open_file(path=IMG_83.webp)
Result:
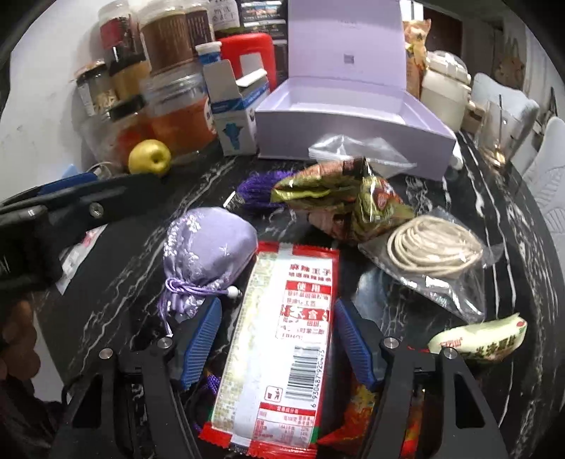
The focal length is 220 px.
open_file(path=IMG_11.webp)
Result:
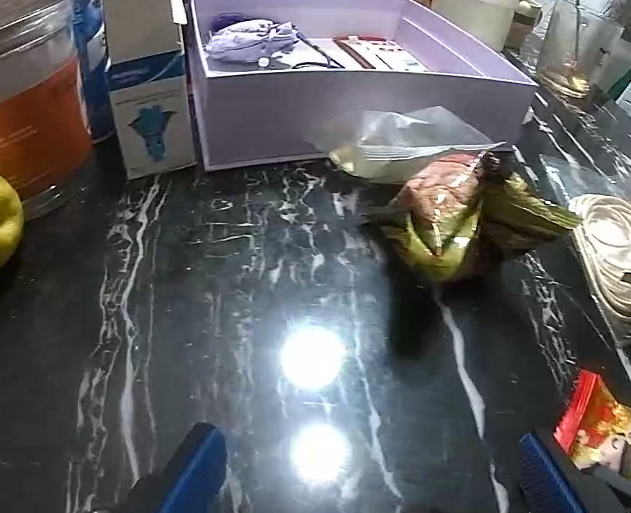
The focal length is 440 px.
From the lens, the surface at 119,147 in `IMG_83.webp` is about 23.1 cm away.
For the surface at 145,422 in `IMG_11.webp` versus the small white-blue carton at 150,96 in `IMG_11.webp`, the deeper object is the small white-blue carton at 150,96 in `IMG_11.webp`.
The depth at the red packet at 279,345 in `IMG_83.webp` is 10.2 cm.
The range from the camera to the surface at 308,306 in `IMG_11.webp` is 18.8 cm.
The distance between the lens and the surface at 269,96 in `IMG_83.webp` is 23.1 cm.
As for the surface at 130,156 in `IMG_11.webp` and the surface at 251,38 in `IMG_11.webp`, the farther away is the surface at 251,38 in `IMG_11.webp`.
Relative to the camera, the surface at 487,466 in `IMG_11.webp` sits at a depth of 14.2 cm.
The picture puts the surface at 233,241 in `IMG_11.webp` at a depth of 21.1 cm.
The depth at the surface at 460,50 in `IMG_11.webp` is 34.4 cm.
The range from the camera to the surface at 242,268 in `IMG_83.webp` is 13.8 cm.
